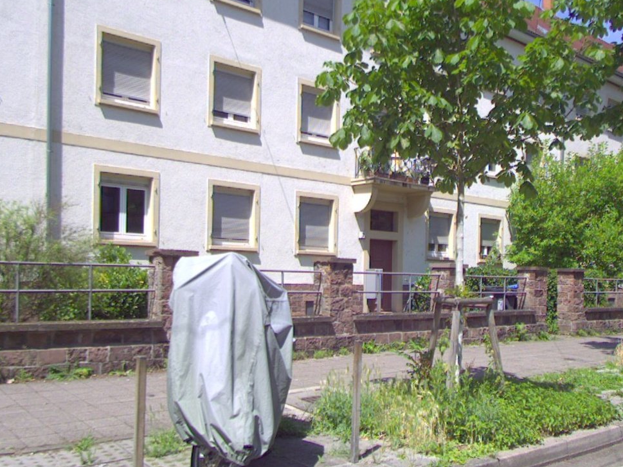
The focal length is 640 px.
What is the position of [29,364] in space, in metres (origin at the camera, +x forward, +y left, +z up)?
(7.58, 3.32, -1.49)

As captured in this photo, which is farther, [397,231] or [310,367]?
[397,231]

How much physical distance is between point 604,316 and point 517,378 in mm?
8563

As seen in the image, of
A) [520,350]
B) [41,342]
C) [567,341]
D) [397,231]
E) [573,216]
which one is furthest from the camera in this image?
[573,216]

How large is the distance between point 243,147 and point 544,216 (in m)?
11.3

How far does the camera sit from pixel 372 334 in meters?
10.9

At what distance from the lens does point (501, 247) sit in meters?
23.2

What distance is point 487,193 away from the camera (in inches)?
895

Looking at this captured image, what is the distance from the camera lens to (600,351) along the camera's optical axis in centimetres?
1180

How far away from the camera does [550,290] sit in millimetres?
15720

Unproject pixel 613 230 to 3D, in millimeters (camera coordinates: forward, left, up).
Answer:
(21976, -10559, 119)

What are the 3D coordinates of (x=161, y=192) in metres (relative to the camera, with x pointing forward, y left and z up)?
(15.24, 3.49, 0.92)

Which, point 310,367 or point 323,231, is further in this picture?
point 323,231

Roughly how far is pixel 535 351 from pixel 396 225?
29.0 ft

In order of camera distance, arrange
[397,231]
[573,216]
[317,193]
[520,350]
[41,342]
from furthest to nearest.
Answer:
[573,216] > [397,231] > [317,193] > [520,350] > [41,342]

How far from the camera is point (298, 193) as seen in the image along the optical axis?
1765cm

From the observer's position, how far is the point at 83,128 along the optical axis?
1419cm

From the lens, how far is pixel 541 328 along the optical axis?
14.0 metres

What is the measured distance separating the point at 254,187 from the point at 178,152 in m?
2.22

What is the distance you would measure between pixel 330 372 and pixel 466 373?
2019mm

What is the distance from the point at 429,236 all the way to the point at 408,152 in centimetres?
1408

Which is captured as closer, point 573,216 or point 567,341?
point 567,341

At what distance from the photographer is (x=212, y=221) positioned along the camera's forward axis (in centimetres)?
1619
